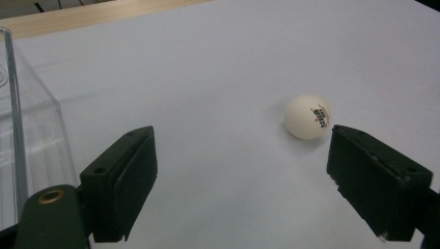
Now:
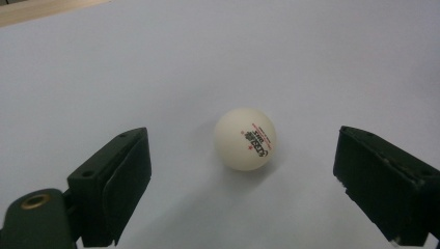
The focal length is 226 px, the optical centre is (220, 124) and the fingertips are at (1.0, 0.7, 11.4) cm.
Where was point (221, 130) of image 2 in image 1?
[291, 108]
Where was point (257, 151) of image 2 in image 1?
[320, 123]
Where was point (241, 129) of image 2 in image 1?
[310, 107]
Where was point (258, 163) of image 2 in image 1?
[318, 133]
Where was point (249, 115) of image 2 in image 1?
[315, 99]
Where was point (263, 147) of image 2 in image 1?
[324, 121]
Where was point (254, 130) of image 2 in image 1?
[320, 108]
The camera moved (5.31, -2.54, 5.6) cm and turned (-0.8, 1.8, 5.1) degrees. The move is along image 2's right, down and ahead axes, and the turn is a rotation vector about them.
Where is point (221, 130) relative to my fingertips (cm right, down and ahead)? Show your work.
Same point in image 1: (291, 108)
Lens distortion: small
Corrected for the turn = (291, 108) rotated by (0.8, -1.8, -5.1) degrees = (282, 99)
Shift in x = 282 − 221 = 61 px
Pixels from centre = 282 − 220 = 62 px
Depth = (focal length × move right − pixels from centre × move ahead) ÷ shift = (226 × 5.31 − 62 × 5.6) ÷ 61 = (1200.06 − 347.2) ÷ 61 = 852.86 ÷ 61 = 14.0 cm
Right of the camera = (x − centre x) × depth ÷ focal length = (221 − 220) × 14.0 ÷ 226 = 0.1 cm
Down from the camera = (y − centre y) × depth ÷ focal length = (130 − 124) × 14.0 ÷ 226 = 0.4 cm
From the fingertips = (right, down, depth) − fingertips = (0.1, 0.4, 14.0) − (1.0, 0.7, 11.4) = (-0.9, -0.3, 2.6) cm
Between the fingers? no
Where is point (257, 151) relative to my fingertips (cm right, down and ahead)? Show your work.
Same point in image 1: (320, 123)
Lens distortion: small
Corrected for the turn = (320, 123) rotated by (0.8, -1.8, -5.1) degrees = (311, 111)
Shift in x = 311 − 257 = 54 px
Pixels from centre = 311 − 220 = 91 px
Depth = (focal length × move right − pixels from centre × move ahead) ÷ shift = (226 × 5.31 − 91 × 5.6) ÷ 54 = (1200.06 − 509.6) ÷ 54 = 690.46 ÷ 54 = 12.8 cm
Right of the camera = (x − centre x) × depth ÷ focal length = (257 − 220) × 12.8 ÷ 226 = 2.1 cm
Down from the camera = (y − centre y) × depth ÷ focal length = (151 − 124) × 12.8 ÷ 226 = 1.5 cm
From the fingertips = (right, down, depth) − fingertips = (2.1, 1.5, 12.8) − (1.0, 0.7, 11.4) = (1.1, 0.8, 1.4) cm
Between the fingers? maybe
